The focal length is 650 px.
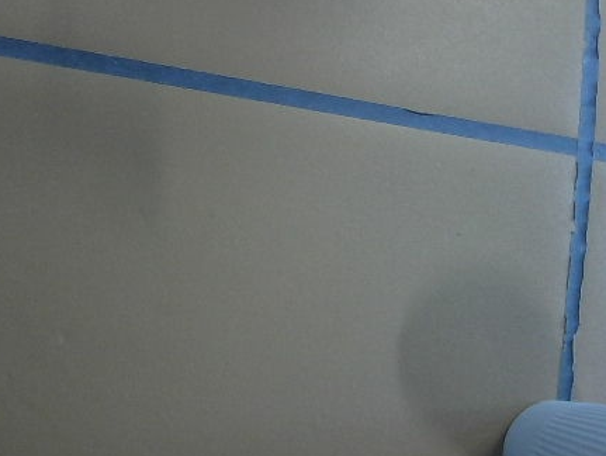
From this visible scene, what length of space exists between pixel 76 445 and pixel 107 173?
0.422 ft

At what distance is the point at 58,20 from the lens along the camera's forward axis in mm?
314

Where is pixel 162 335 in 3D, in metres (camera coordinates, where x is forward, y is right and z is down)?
(0.316, -0.068, 0.052)

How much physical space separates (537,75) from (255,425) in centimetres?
24.0

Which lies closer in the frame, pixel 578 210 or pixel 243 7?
pixel 243 7

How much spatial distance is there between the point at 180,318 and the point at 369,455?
0.116 metres

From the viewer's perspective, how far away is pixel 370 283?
1.110 ft

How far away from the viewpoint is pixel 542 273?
0.357 m

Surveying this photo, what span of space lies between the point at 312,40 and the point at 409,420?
0.201 meters

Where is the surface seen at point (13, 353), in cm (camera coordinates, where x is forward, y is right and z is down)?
(30.2, -13.5, 5.9)

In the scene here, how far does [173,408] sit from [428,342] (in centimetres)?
13.2

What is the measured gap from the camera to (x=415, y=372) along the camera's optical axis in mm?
341

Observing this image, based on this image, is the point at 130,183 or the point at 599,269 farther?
the point at 599,269

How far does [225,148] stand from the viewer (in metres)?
0.327

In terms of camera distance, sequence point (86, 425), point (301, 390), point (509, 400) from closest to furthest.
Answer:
1. point (86, 425)
2. point (301, 390)
3. point (509, 400)

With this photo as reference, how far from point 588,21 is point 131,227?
0.907 feet

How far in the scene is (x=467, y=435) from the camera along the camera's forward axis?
344 mm

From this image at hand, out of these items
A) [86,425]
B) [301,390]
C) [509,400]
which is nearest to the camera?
[86,425]

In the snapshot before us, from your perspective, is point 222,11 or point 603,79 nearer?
point 222,11

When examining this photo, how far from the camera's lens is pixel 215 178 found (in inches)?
12.81

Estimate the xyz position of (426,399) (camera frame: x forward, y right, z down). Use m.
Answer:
(0.341, 0.063, 0.087)

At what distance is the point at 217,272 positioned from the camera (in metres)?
0.323

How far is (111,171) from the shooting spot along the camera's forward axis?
315mm
